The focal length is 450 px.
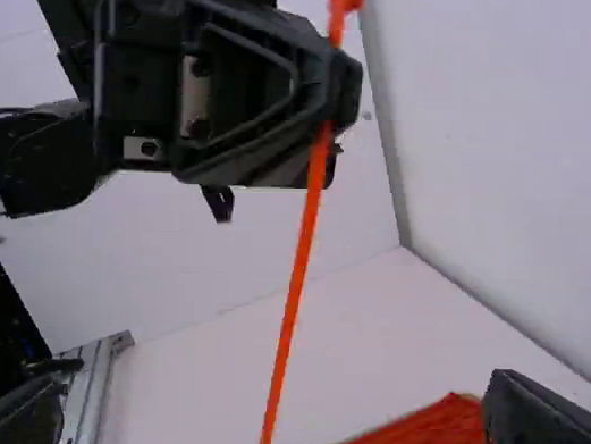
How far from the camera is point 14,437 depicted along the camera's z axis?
0.074 m

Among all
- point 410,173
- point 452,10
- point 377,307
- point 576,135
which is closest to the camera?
point 576,135

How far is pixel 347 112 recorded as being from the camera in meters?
0.116

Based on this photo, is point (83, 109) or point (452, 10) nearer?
point (83, 109)

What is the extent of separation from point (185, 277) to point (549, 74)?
2.255 ft

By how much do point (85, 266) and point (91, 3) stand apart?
0.709 meters

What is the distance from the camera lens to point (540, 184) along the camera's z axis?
58.9 centimetres

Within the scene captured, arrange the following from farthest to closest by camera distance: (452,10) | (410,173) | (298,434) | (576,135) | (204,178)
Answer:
(410,173) > (452,10) > (298,434) > (576,135) > (204,178)

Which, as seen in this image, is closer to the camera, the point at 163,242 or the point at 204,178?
the point at 204,178

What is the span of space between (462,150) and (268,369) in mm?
477

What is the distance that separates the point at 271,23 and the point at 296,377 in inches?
25.51

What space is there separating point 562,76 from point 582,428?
543mm

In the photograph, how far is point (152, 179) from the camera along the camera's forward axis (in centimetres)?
81.3

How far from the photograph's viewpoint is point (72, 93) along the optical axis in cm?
72.8

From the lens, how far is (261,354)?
77.4 centimetres

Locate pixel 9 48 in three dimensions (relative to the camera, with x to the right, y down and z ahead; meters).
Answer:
(-0.455, -0.277, 0.687)

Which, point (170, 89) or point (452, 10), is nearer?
point (170, 89)

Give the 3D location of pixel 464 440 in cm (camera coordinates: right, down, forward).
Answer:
(19.9, 25.7, 52.4)

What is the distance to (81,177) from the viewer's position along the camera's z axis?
23.6 centimetres

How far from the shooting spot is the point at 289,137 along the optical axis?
0.127 meters

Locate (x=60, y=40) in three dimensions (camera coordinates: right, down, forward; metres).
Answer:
(-0.122, -0.094, 0.226)

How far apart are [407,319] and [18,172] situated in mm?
669

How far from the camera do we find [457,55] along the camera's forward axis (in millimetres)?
665
